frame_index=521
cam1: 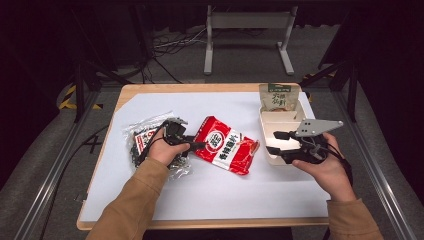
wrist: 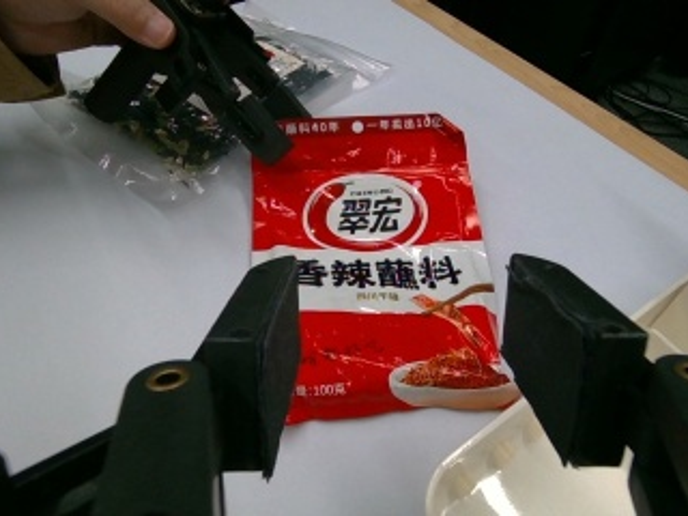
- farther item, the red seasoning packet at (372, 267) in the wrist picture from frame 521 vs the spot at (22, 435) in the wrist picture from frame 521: The red seasoning packet at (372, 267) in the wrist picture from frame 521
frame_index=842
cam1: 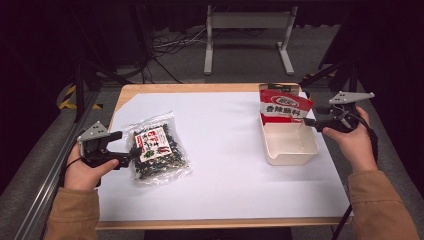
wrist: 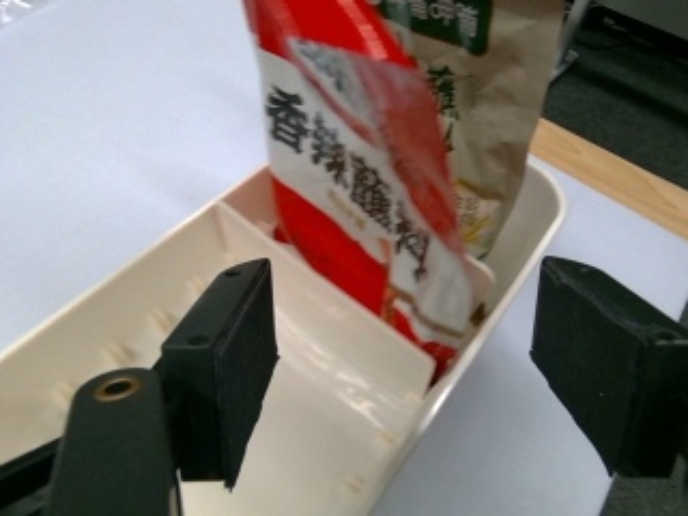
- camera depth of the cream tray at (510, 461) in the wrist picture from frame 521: 22.8 cm
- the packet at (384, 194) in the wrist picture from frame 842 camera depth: 16.3 cm
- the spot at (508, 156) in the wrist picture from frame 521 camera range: 39.3 cm
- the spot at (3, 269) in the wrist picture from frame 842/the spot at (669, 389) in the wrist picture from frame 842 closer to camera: The spot at (669, 389) in the wrist picture from frame 842
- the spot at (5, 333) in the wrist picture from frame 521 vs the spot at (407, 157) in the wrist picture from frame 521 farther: The spot at (407, 157) in the wrist picture from frame 521
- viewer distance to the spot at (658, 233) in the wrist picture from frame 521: 34.0 cm
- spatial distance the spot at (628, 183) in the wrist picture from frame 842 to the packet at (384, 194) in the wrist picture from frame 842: 29.9 cm
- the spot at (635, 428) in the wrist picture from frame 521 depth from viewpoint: 6.8 cm
